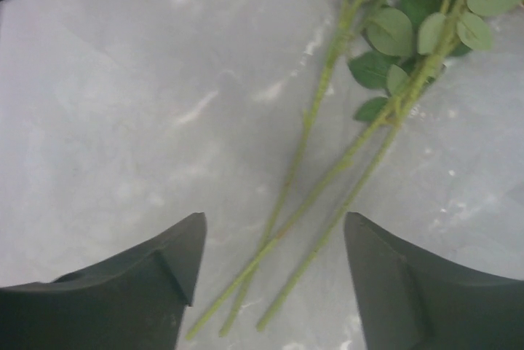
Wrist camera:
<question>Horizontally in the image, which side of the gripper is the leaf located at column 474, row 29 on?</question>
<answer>right</answer>
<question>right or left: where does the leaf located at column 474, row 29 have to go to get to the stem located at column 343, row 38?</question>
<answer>left</answer>
